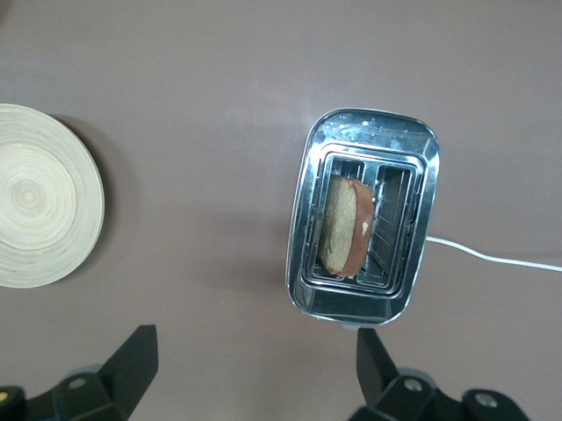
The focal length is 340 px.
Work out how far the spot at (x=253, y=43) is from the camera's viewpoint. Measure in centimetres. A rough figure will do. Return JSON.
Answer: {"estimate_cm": 54}
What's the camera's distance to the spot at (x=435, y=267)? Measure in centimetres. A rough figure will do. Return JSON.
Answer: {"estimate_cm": 57}
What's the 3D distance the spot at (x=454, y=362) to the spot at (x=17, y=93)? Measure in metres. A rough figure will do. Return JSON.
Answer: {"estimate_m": 0.89}
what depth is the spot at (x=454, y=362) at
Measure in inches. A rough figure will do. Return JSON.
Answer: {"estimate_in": 23}
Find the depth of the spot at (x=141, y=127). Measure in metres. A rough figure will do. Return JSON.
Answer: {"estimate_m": 0.57}
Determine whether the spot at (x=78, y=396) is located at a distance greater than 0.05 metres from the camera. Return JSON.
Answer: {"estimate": true}
